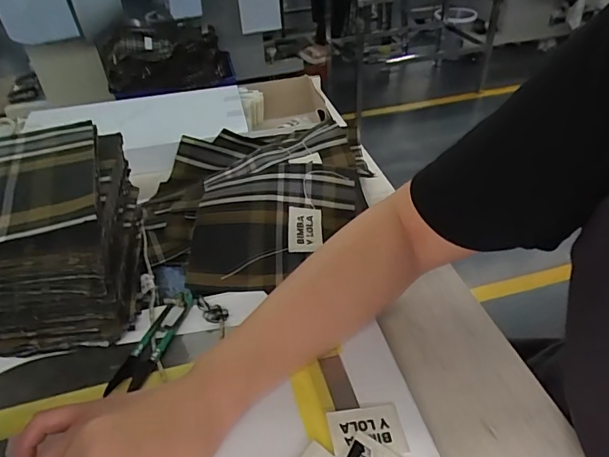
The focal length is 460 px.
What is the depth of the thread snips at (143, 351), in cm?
36.6
